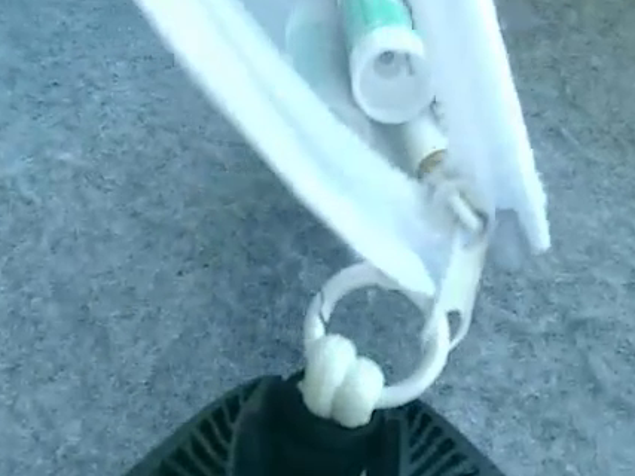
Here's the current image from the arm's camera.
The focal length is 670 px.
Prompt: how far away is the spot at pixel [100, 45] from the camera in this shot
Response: It's about 32.5 cm away.

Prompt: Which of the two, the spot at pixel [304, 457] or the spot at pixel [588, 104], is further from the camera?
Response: The spot at pixel [588, 104], I'd say.

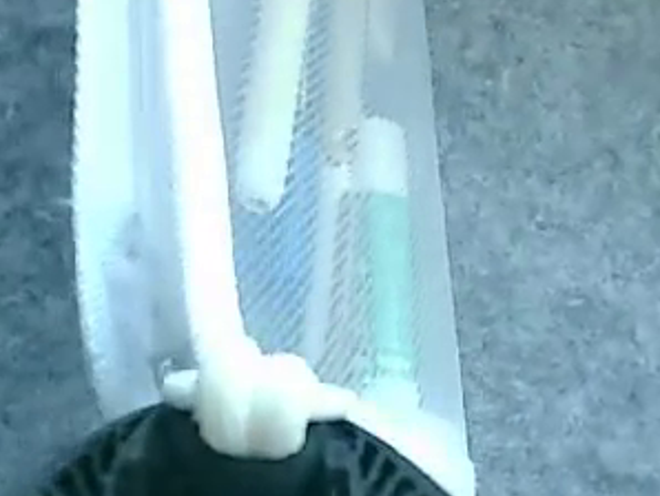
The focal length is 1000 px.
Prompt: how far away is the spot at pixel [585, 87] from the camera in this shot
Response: It's about 31.6 cm away.

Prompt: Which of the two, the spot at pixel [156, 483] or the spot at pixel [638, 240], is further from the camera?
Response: The spot at pixel [638, 240], I'd say.

